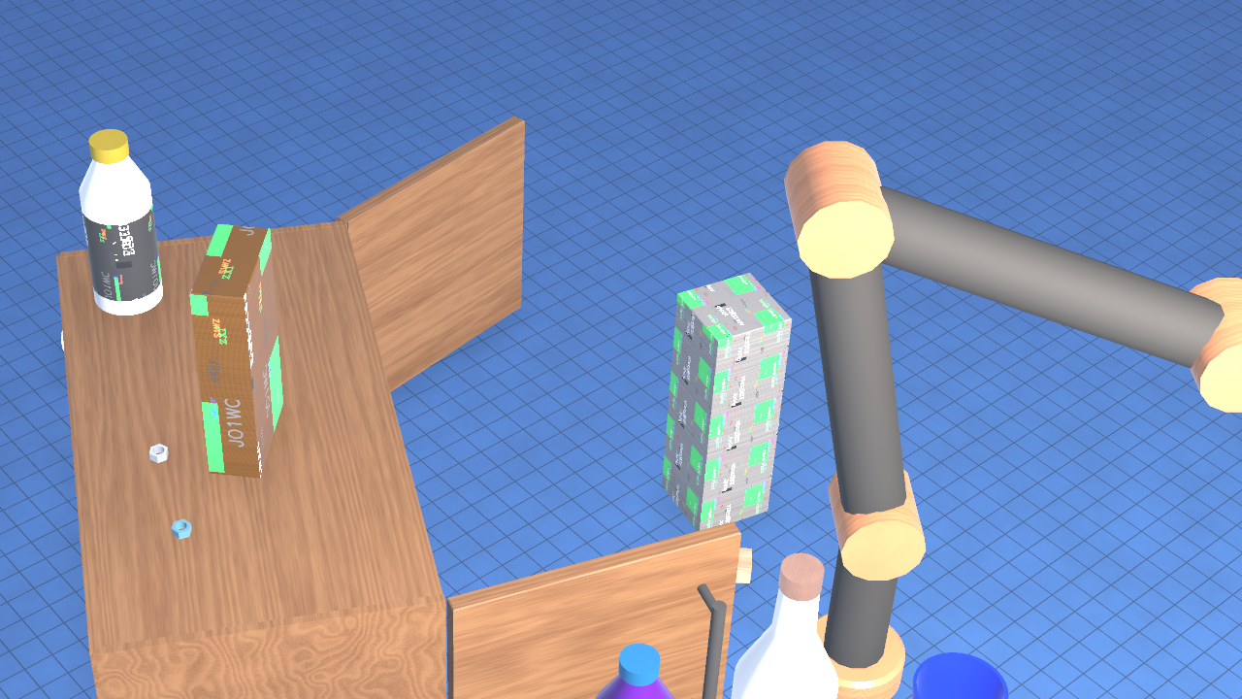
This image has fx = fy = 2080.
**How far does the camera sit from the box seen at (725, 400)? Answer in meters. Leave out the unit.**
1.78

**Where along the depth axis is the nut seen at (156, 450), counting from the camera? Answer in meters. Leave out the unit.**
1.59

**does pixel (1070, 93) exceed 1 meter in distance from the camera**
Yes.

